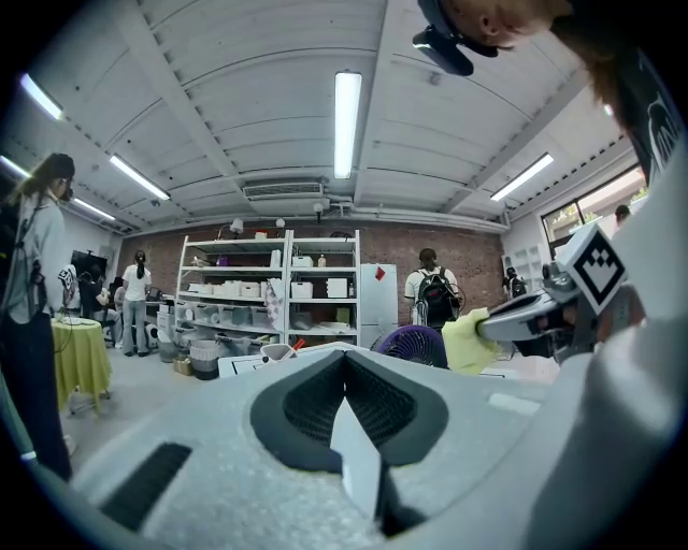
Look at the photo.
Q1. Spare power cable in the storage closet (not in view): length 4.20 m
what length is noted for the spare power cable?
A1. The spare power cable is noted as 4.20 m long.

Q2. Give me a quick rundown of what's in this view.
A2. It's a fisheye view of a workshop-like room with a brick back wall, white shelving full of bins and boxes, and strip lights on a pale ceiling. Several people are standing around, one with a dark backpack and one leaning in at the top right. Gripper parts fill the foreground, and another gripper on the right is by a yellow-green cloth.

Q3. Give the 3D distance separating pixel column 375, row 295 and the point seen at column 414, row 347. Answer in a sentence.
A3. A straight line from pixel column 375, row 295 to the point seen at column 414, row 347 would be 195 centimetres long.

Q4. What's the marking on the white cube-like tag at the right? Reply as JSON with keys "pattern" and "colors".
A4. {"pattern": "blocky square fiducial-style code", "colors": ["black", "white"]}

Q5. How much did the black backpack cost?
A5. Can't tell from the photo.

